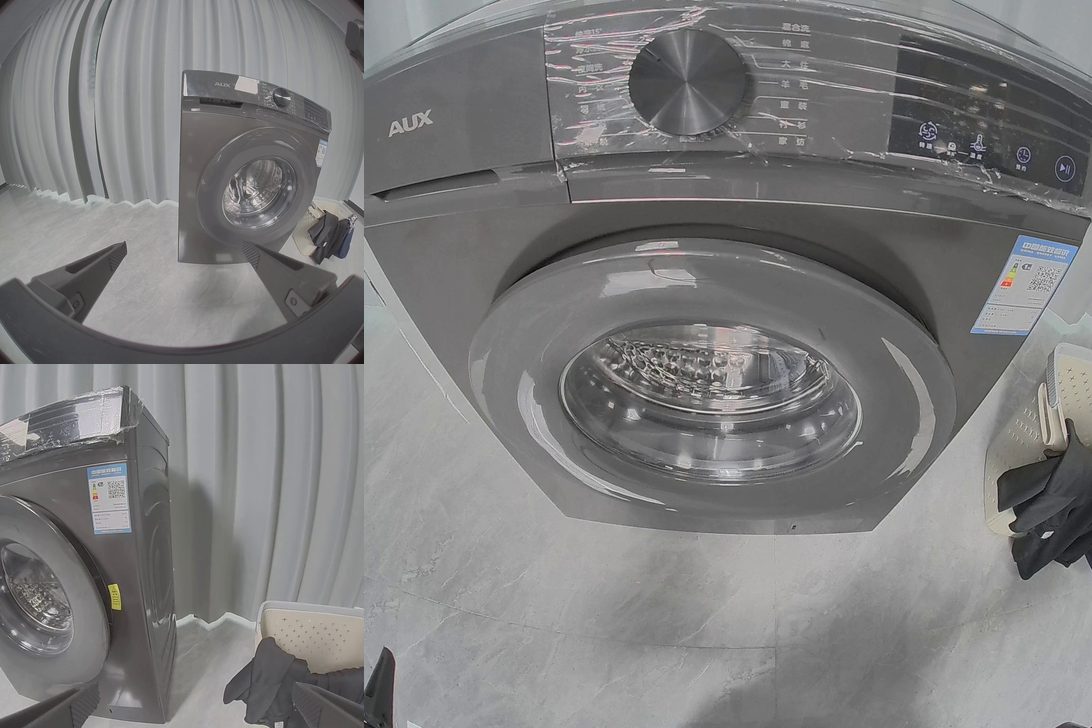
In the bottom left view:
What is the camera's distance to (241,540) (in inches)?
37.84

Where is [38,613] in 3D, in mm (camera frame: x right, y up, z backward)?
(-426, -184, -528)

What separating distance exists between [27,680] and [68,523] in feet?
1.92

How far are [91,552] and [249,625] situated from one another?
0.91m

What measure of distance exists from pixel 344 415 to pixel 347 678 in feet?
3.39

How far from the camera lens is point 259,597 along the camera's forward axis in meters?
0.96

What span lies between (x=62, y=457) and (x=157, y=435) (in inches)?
9.76

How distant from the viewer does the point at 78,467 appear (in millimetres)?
319

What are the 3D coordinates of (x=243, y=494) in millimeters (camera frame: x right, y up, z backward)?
(269, 233, -906)

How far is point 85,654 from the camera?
38.0cm

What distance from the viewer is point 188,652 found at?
842 mm

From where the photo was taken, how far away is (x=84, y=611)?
35.1 centimetres

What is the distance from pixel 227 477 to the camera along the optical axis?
33.93 inches

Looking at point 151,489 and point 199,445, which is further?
point 199,445

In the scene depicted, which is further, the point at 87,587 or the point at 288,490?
the point at 288,490

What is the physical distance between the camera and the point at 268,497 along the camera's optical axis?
0.83m

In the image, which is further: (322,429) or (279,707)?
(322,429)

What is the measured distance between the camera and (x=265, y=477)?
82.3 centimetres

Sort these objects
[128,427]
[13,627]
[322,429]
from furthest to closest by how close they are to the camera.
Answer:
1. [322,429]
2. [13,627]
3. [128,427]

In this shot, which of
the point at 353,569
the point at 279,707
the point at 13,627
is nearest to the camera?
the point at 279,707

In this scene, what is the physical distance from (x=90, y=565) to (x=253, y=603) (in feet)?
2.77

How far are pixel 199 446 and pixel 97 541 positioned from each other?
0.66m

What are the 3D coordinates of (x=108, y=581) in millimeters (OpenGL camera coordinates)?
(-136, -63, -372)
